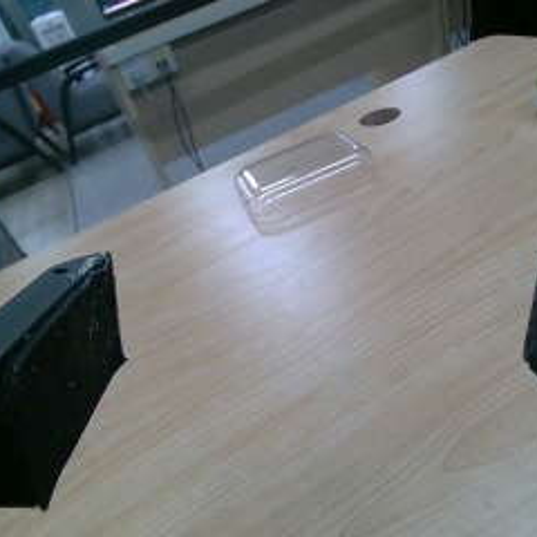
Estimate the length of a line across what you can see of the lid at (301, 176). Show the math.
True span ≈ 13.4 cm
Edge pixels: (242, 203), (365, 148)
Apparent span = √((365 - 242)² + (203 - 148)²) = 135 px
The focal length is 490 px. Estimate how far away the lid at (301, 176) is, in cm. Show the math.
Distance from the camera = focal length · true span / apparent span = 490 · 13.4 / 135 = 48.6 cm
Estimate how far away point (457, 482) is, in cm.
22.8
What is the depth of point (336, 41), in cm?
140.1
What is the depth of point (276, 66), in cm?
139.1
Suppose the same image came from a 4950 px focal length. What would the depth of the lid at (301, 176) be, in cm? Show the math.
Distance from the camera = focal length · true span / apparent span = 4950 · 13.4 / 135 = 491.3 cm
